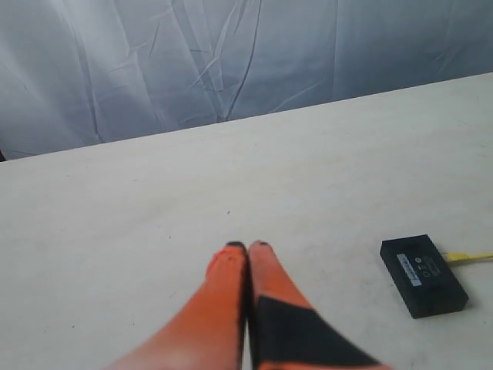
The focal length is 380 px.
### What's the distance between the gripper's fingertips and the box at (424, 275)?
about 33.9 centimetres

